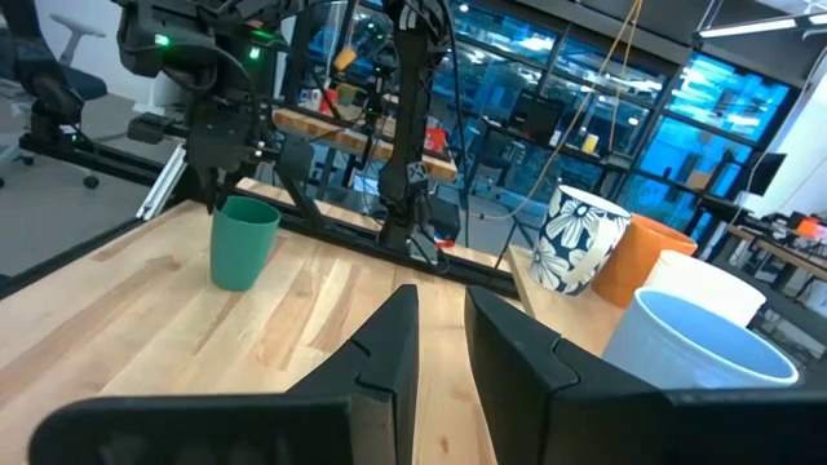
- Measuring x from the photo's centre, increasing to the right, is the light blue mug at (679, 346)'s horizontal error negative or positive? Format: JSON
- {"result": "positive"}
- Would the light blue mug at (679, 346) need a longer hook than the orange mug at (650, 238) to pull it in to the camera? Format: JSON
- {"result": "no"}
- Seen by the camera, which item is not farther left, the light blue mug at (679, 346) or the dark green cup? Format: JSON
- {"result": "the light blue mug"}
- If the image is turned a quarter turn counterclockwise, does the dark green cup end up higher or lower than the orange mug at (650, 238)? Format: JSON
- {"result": "lower"}
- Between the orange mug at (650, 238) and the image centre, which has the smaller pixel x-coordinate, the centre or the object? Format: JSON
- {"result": "the centre"}
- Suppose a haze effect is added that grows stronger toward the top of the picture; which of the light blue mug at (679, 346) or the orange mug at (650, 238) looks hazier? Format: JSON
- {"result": "the orange mug"}
